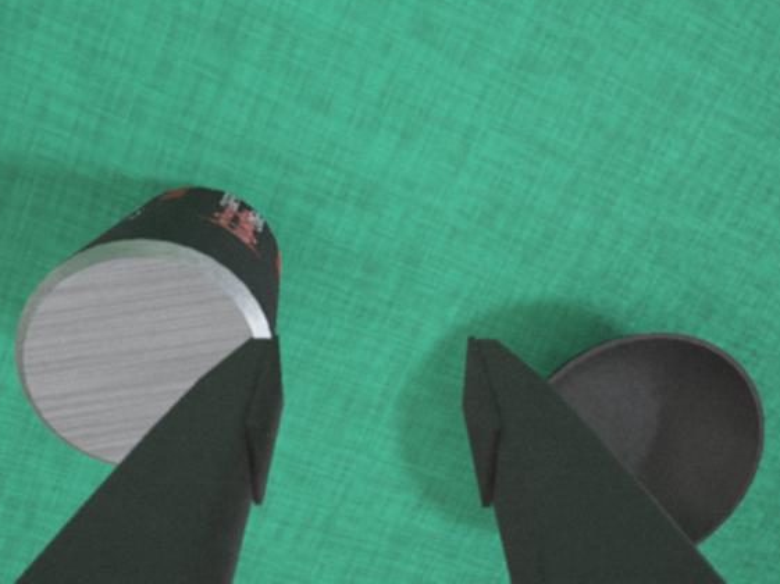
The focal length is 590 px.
(1) So is point (498,104) left of the fingers, or right of them?
Solution: The answer is right.
(2) Moving forward 30 centimeters along where it's aimed, does the hand stay short of the bowl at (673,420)?
Solution: No
(3) What's the camera depth reading for the can, in cm?
Solution: About 16.8 centimeters.
(4) What's the forward offset of point (498,104) from the fingertips along the tool axis, in cm?
Solution: That'd be 18.7 centimeters.
(5) I need to point straight at the bowl. How much left/right, how much up/down, in cm?
Solution: Shift 16.6 centimeters to the right and 15.4 centimeters down.
(6) Is point (141,125) inside 26 centimeters of the manipulator's finger tips?
Solution: Yes
(7) What's the sideways correction so the jaws line up with the can, in cm?
Solution: 6.5 centimeters to the left or so.
(8) camera view, up or down, to get the fingers pointed at point (498,104)
Solution: Up, toward point (498,104).
